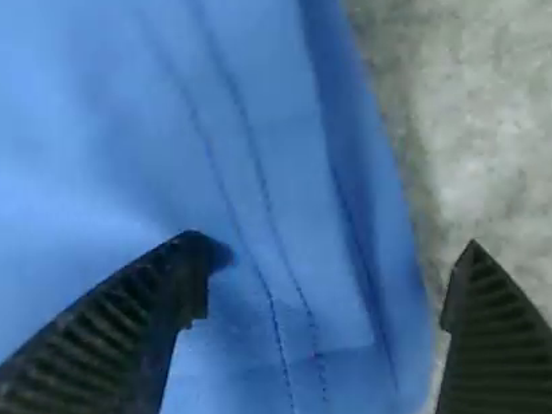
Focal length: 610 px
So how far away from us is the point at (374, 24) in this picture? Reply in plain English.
From the viewpoint of this photo, the point at (374, 24) is 10.5 centimetres away.

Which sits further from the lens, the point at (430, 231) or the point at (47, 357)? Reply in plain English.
As for the point at (47, 357) and the point at (430, 231), the farther away is the point at (430, 231).

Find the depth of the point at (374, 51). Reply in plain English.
The depth of the point at (374, 51) is 10.8 centimetres.

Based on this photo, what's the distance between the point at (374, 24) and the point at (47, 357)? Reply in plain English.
The 3D distance between the point at (374, 24) and the point at (47, 357) comes to 7.6 centimetres.

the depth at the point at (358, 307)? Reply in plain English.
The distance between the lens and the point at (358, 307) is 13.1 centimetres.

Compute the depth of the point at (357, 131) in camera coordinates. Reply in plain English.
The range from the camera to the point at (357, 131) is 11.3 centimetres.

